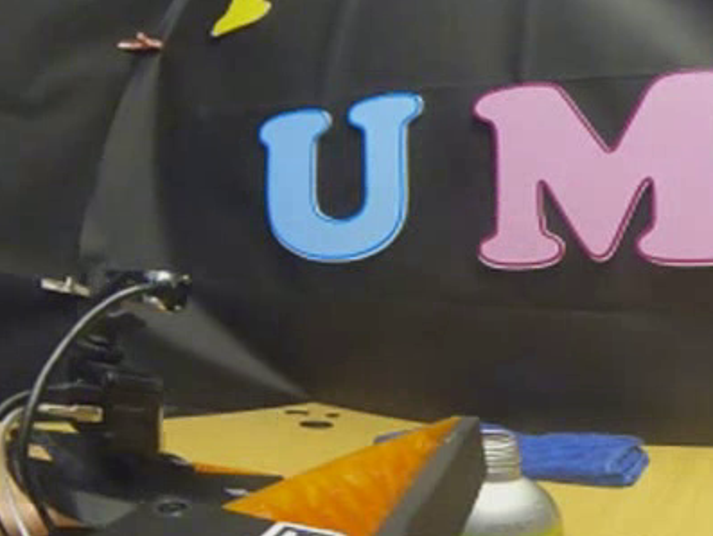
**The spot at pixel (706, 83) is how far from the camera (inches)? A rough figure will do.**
20 inches

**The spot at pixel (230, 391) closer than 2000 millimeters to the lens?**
yes

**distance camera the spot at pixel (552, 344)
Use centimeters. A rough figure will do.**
65 centimeters

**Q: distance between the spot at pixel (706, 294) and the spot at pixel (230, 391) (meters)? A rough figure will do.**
0.86 meters

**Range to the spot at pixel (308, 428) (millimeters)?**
795 millimeters

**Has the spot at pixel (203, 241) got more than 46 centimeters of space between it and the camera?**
yes

